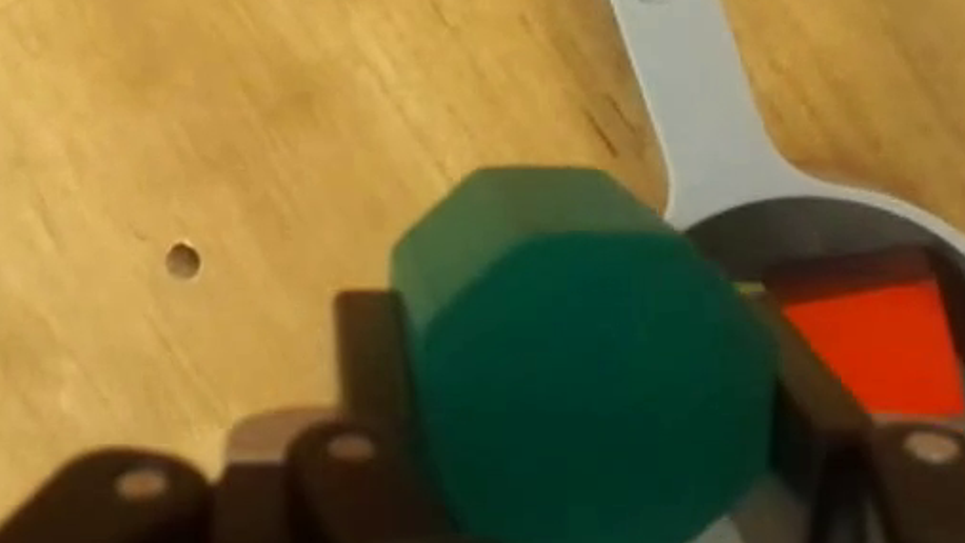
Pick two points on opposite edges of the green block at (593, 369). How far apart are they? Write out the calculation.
Physical span ≈ 3.8 cm
Opposite edges: (412, 369), (777, 369)
Span in the image = 777 - 412 = 365 px
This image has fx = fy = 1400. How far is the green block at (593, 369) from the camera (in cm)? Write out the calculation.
Depth = focal length * physical span / span in the image = 1400 * 3.8 / 365 = 14.6 cm
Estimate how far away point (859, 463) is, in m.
0.13
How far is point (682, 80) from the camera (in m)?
0.26
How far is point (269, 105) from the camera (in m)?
0.34
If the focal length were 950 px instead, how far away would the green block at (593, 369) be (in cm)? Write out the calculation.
Depth = focal length * physical span / span in the image = 950 * 3.8 / 365 = 9.9 cm
